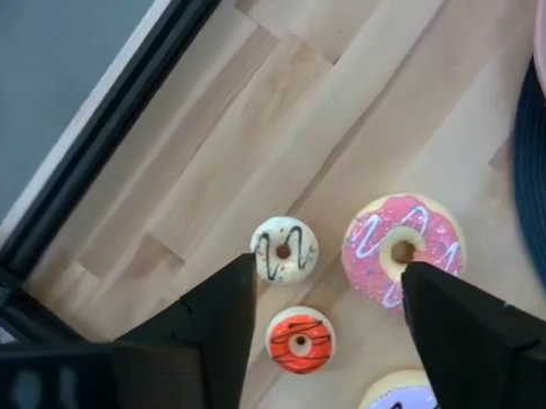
Is the distance from the camera to the spot at pixel (x=458, y=198) greater than the distance to the spot at pixel (x=476, y=391)? yep
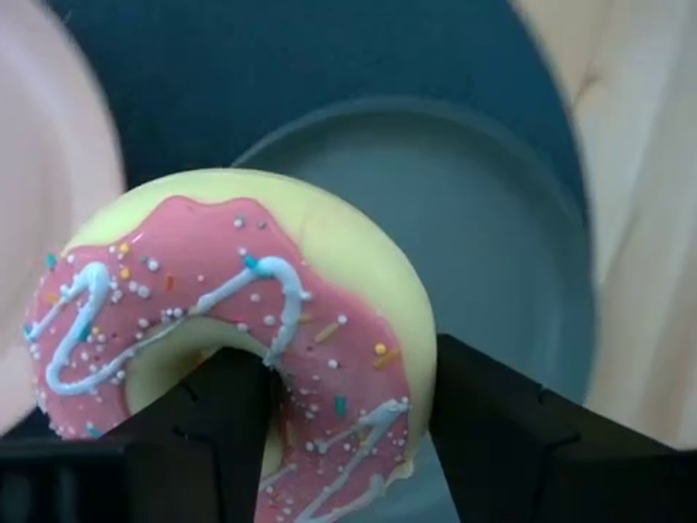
Is the distance from the camera to the spot at pixel (x=64, y=401) greater than the distance to the spot at pixel (x=2, y=173)? nope
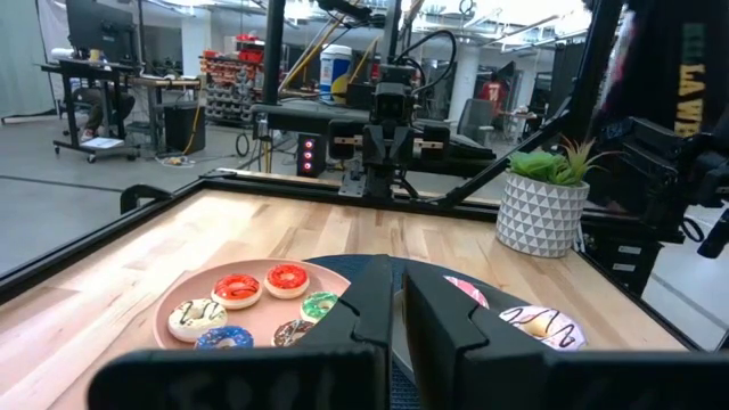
Is the distance from the camera to the spot at pixel (x=0, y=252) greater than the distance to the spot at pixel (x=486, y=384)? yep
